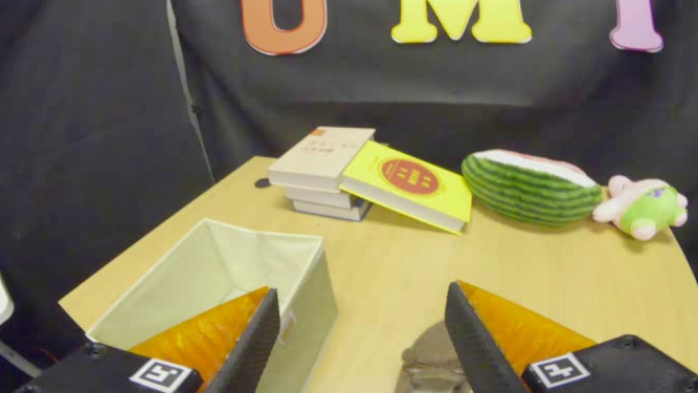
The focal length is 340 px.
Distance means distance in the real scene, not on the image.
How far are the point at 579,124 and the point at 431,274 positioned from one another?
634mm

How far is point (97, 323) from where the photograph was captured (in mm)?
291

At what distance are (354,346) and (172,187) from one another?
1020 millimetres

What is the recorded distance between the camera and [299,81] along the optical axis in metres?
0.968

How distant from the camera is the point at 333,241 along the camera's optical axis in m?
0.672

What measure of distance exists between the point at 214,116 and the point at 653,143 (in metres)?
1.465

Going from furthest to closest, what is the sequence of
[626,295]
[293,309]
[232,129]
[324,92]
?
[232,129] → [324,92] → [626,295] → [293,309]

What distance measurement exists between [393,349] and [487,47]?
791mm

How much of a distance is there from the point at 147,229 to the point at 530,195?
4.029 feet

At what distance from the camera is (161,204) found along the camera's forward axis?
1.152 meters

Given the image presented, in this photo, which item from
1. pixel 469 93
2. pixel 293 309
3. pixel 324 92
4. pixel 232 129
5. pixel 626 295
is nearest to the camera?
pixel 293 309

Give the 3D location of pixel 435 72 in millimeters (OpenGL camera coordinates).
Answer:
(225, 371, -823)

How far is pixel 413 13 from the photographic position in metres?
0.750

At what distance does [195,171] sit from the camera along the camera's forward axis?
1.221 meters

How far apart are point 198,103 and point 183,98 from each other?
64 mm

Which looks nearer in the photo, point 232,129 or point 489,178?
point 489,178

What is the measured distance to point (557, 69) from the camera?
69.6cm

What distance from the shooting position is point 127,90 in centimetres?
92.8

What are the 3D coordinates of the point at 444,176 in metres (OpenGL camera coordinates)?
(0.216, 0.049, -0.750)

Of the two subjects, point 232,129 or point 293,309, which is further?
point 232,129

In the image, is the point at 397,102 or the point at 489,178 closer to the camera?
the point at 489,178

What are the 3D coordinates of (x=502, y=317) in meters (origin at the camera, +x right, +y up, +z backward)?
(0.056, -0.053, -0.111)

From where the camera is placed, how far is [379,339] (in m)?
0.447
